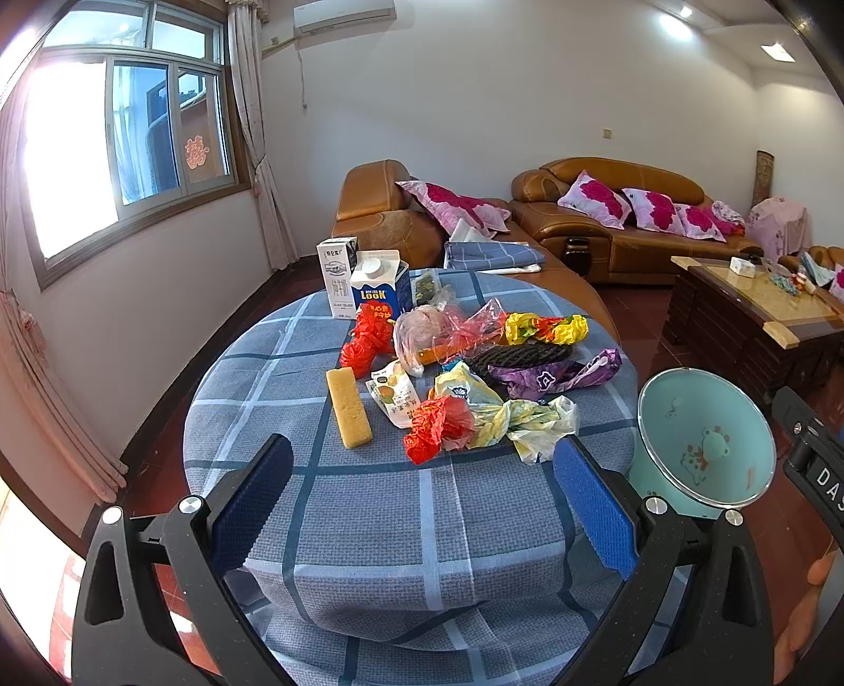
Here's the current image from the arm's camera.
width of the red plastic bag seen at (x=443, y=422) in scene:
6.1 cm
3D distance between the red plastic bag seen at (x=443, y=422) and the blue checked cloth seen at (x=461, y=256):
106.3 cm
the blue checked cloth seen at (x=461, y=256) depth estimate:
122.7 cm
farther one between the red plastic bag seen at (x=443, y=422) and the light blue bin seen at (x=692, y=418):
the light blue bin
